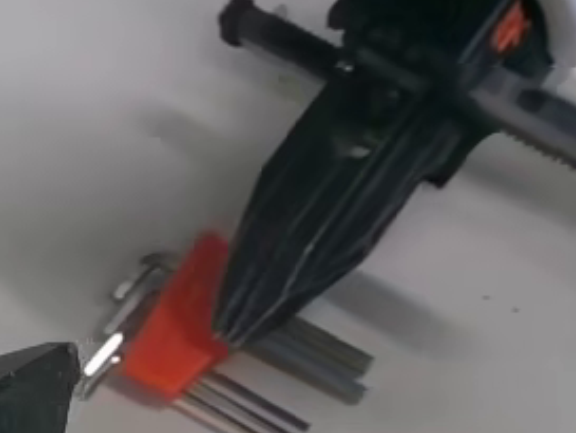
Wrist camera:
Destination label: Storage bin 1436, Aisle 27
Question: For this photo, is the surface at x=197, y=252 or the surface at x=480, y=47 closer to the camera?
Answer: The surface at x=480, y=47.

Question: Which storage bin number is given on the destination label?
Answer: Storage bin 1436

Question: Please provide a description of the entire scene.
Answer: A set of metal hex keys in a red-orange holder lies on a plain, pale surface. A black, tapered tool-like object with a bar across it extends from the upper right, and its tip overlaps the holder. Part of another dark object is visible at the lower left edge.

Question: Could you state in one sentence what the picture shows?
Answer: The picture shows a black, tapered object overlapping a red-orange holder of metal hex keys on a pale surface.

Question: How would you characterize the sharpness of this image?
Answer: The image is rather blurry and lacks fine detail.

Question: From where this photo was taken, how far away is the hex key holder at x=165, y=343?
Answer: 19.6 cm.

